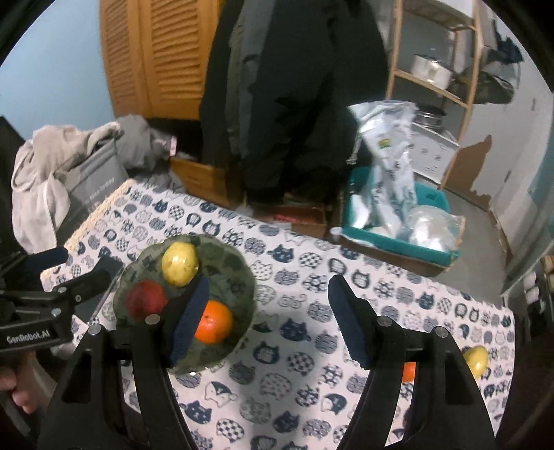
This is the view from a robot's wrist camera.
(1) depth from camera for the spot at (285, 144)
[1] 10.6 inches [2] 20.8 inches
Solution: 2
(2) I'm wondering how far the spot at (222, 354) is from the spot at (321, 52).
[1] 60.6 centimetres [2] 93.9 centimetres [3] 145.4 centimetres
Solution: 1
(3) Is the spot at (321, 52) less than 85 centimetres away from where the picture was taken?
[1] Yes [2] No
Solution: 1
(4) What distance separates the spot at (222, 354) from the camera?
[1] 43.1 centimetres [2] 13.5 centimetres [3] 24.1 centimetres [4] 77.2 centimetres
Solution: 3
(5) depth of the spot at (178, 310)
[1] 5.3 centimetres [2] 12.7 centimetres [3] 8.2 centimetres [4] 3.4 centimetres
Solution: 3
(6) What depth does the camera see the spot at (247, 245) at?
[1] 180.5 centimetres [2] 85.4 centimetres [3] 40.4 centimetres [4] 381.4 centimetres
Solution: 3
